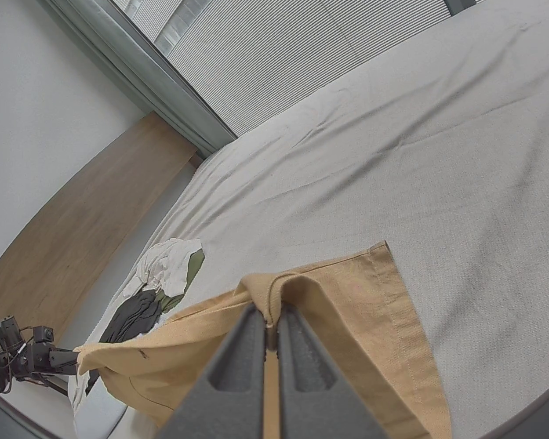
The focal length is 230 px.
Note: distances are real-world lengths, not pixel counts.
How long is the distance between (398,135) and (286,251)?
0.278m

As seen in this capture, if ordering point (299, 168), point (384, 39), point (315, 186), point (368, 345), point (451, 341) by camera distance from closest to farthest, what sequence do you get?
1. point (451, 341)
2. point (368, 345)
3. point (315, 186)
4. point (299, 168)
5. point (384, 39)

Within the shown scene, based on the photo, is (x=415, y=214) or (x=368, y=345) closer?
(x=368, y=345)

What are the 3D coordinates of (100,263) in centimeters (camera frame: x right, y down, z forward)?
(-76.3, 22.0, 86.2)

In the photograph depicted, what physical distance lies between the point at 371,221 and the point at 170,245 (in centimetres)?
55.8

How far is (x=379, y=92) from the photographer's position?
498 millimetres

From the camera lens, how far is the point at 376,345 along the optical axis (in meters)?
0.192

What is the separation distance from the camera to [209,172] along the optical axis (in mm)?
1088

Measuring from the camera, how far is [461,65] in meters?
0.330

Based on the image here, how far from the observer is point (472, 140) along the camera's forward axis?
241mm

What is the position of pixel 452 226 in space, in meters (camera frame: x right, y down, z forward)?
(0.192, 0.013, 0.212)

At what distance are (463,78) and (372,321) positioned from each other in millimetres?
463

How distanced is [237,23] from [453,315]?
128.7 cm

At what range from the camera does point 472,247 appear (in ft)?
0.603

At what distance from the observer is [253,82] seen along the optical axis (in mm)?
1078

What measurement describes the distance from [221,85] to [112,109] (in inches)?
26.81

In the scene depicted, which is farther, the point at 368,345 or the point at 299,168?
the point at 299,168

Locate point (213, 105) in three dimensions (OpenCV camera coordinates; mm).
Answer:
(-374, -682, 1244)

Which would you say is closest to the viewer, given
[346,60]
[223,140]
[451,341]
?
[451,341]

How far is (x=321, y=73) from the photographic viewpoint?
0.945m

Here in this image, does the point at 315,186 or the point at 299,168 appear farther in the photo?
the point at 299,168

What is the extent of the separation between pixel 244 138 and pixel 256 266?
886 mm

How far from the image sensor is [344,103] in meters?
0.602
